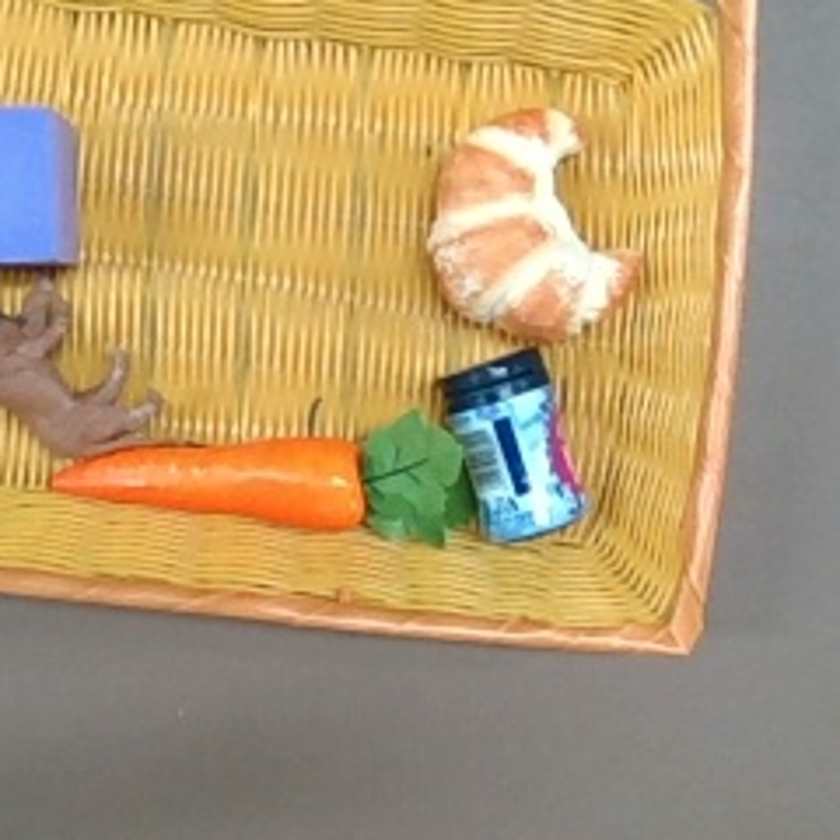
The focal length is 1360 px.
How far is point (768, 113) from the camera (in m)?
0.607
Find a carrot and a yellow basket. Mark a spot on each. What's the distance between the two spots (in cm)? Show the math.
Carrot: at (292, 477), depth: about 60.0 cm
Yellow basket: at (267, 75), depth: about 60.1 cm
Offset in the image plane: about 18.0 cm
Depth offset = 60.1 - 60.0 = 0.1 cm
Straight-line distance = sqrt(offset in the image plane^2 + depth offset^2) = sqrt(18.0^2 + 0.1^2) = 18.0 cm
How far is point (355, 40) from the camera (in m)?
0.596
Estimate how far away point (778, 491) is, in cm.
62.8
